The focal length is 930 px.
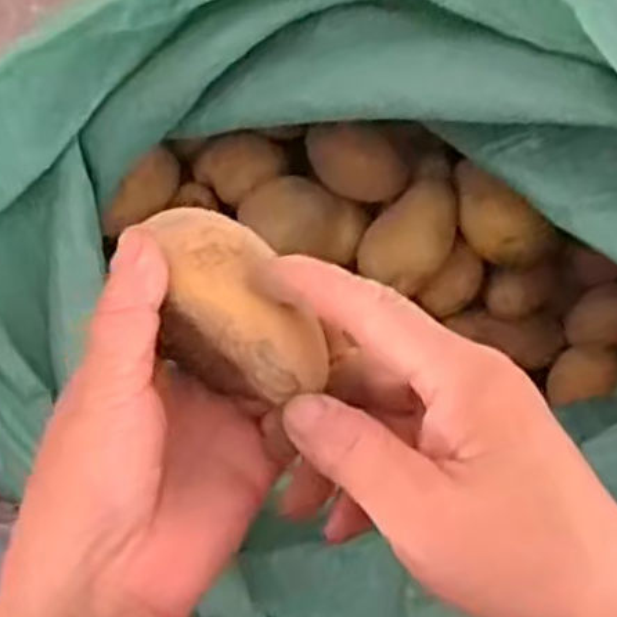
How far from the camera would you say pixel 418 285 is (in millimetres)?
561

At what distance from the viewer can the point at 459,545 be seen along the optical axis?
0.826 feet

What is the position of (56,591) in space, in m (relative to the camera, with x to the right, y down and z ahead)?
(-0.071, 0.079, 0.271)

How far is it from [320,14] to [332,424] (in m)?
0.28

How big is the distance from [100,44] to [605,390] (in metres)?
0.36

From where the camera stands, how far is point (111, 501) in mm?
274

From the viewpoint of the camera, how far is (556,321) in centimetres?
64.4

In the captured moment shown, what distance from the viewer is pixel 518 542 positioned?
247 millimetres

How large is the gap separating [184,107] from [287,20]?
8.0 centimetres

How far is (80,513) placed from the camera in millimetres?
274

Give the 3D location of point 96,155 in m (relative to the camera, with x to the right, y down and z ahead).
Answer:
(-0.123, -0.090, 0.538)

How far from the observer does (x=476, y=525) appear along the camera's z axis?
0.25 metres

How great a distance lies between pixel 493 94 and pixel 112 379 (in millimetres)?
250

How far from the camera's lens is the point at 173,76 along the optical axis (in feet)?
1.70

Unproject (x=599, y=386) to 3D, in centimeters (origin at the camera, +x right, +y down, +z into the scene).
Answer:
(17.9, 4.7, 57.4)

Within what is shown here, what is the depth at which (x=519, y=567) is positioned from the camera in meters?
0.25
